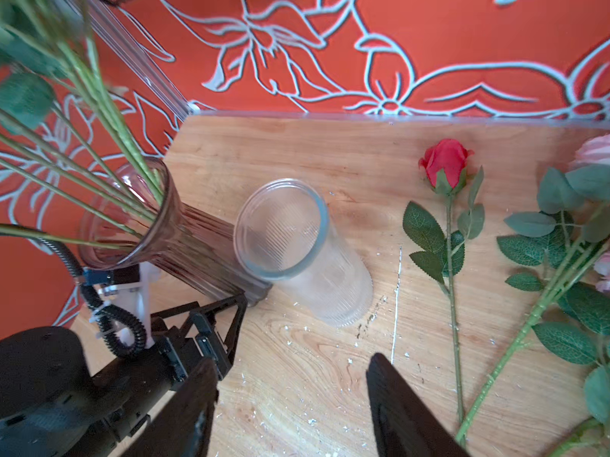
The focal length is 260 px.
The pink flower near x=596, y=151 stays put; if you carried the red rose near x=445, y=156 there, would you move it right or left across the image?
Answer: Right.
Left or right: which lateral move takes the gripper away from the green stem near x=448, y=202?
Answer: Left.
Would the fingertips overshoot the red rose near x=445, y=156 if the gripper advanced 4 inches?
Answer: No.
